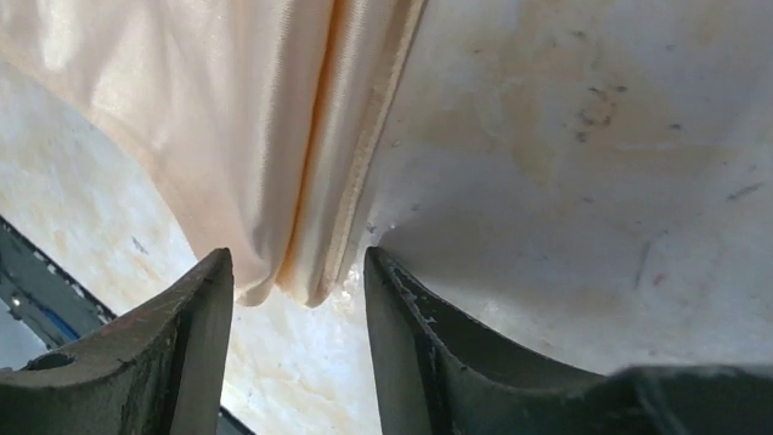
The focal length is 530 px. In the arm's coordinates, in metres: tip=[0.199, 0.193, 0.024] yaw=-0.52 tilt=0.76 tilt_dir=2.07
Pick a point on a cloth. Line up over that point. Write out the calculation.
Cloth: pixel (204, 10)
Going straight down, the gripper lands at: (315, 245)
Error right in the picture ≈ -0.037 m
Error up in the picture ≈ 0.063 m
Picture right, in the arm's axes = (cos(yaw), sin(yaw)) = (cos(-0.52), sin(-0.52)) = (0.868, -0.497)
Picture up, in the arm's axes = (-sin(yaw), cos(yaw)) = (0.497, 0.868)
Move = error right × picture right + error up × picture up = -0.037 × (0.868, -0.497) + 0.063 × (0.497, 0.868) = (-0.001, 0.073) m
Target = tip + move = (0.199, 0.193) + (-0.001, 0.073) = (0.198, 0.266) m
Distance to move = √((-0.001)² + 0.073²) = 0.073 m
Lined up before the move (within 0.02 m)? 0.073 ≥ 0.02, so no
